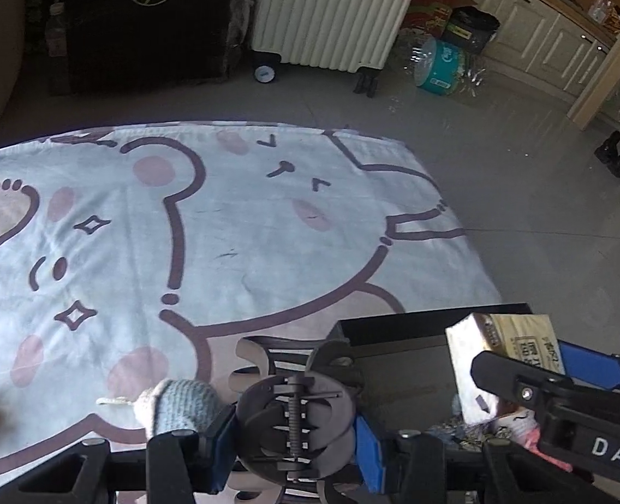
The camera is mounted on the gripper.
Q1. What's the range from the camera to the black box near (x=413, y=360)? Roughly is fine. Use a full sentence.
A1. Measured from the camera, the black box near (x=413, y=360) is 0.34m away.

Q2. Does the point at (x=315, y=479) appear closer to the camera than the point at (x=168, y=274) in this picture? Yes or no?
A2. yes

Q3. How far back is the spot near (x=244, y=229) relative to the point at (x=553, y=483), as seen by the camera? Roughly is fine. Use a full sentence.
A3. Subtracting the depth of the point at (x=553, y=483) from that of the spot near (x=244, y=229) gives 0.32m.

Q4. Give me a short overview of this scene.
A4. A dark gripper is held over a surface covered with a pale cloth printed with cartoon animals. A small knitted-looking object lies near it, and an open dark box with assorted items sits to the right. Behind is a shiny tiled floor with a pale wheeled appliance and some cabinets.

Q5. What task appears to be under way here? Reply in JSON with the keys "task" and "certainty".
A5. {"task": "moving small items between the cloth-covered surface and an open box", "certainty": "moderate"}

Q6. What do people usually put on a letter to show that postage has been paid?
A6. A stamp

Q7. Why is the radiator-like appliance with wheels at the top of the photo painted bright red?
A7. It isn't red; the wheeled appliance is white or cream.

